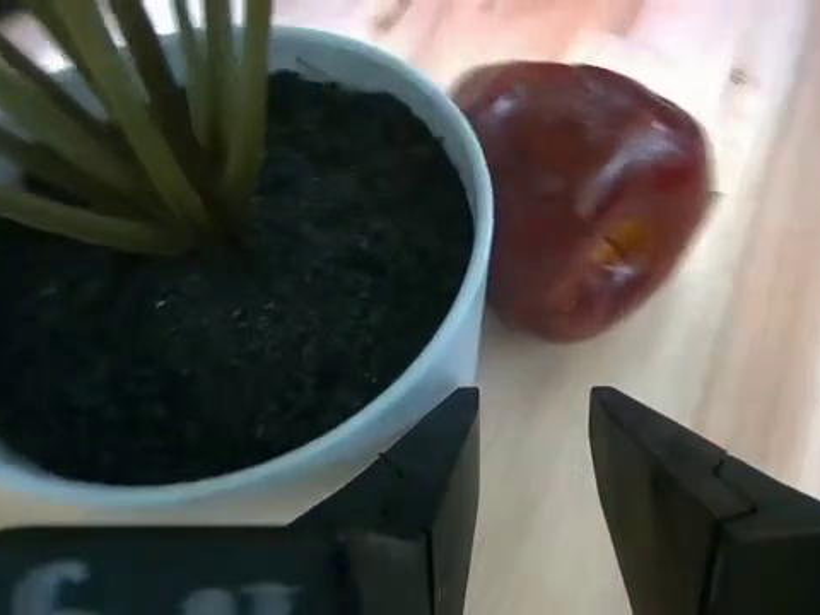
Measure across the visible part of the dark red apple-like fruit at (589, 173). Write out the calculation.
Physical span ≈ 7.0 cm
Edge pixels: (570, 65), (616, 321)
Apparent span = √((616 − 570)² + (321 − 65)²) = 260 px
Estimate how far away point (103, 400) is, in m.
0.105
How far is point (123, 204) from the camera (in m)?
0.106
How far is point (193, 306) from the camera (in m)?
0.114
